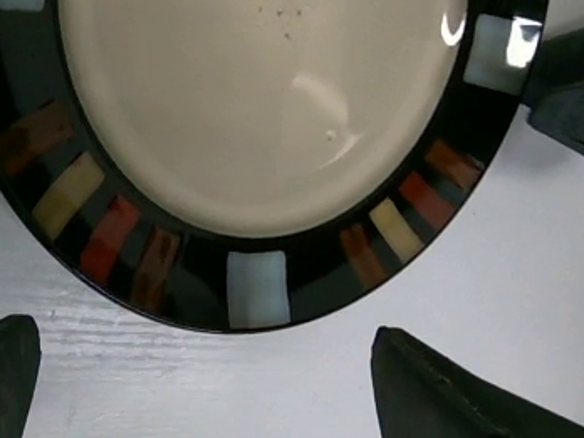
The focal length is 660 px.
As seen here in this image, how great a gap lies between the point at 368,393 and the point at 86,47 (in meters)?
0.22

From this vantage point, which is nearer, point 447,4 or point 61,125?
point 61,125

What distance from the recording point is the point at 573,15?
32.9 centimetres

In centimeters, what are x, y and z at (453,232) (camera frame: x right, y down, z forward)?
(7.7, 0.7, 32.4)

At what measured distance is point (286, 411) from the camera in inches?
11.51

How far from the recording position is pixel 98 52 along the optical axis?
0.19 m

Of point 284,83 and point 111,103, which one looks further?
point 284,83

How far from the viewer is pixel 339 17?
24.1 centimetres

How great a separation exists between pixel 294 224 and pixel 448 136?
7.6 cm

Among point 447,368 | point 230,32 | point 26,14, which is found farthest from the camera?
point 230,32

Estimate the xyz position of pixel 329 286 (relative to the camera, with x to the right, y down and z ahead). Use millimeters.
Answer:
(14, 26, 253)

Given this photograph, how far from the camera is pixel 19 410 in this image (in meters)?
0.13

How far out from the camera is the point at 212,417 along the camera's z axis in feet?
0.88

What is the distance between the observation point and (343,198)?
25.7 cm

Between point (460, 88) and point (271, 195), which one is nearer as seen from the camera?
point (271, 195)

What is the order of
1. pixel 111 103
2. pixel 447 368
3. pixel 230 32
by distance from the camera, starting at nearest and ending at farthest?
pixel 447 368, pixel 111 103, pixel 230 32

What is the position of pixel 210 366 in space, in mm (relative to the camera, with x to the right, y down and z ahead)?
(-33, 59, 259)

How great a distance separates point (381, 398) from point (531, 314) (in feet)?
0.91

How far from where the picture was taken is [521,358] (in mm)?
397

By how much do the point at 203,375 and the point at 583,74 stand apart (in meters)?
0.21

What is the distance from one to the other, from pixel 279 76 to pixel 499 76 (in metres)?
0.10

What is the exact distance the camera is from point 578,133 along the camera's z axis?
244 mm

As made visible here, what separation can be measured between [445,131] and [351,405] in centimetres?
13.7
